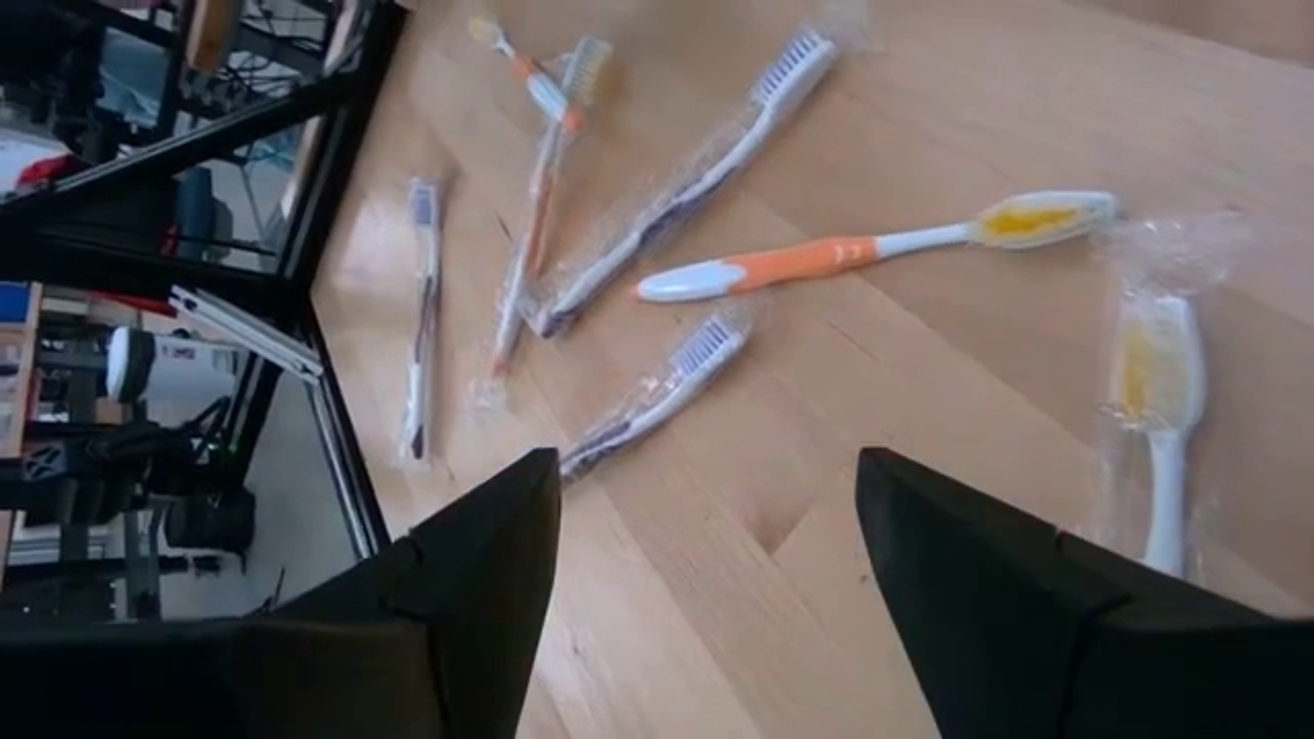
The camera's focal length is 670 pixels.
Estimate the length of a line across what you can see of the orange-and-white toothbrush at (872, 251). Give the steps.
Physical span ≈ 17.1 cm
Endpoints: (642, 298), (1117, 203)
Span in pixels = √((1117 − 642)² + (298 − 203)²) = 484 px
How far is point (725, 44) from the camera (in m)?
0.276
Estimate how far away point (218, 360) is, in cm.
395.9
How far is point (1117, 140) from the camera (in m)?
0.169
